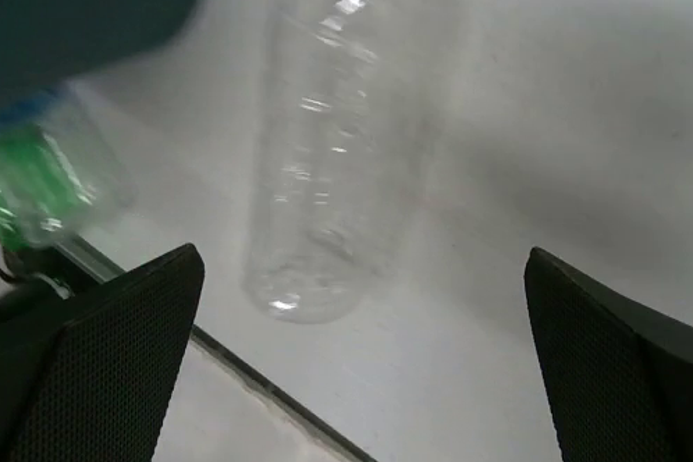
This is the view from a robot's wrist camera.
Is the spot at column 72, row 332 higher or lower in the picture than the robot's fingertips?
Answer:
lower
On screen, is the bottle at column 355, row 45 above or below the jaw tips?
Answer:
above
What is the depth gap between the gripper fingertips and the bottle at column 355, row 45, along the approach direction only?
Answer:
13.1 centimeters
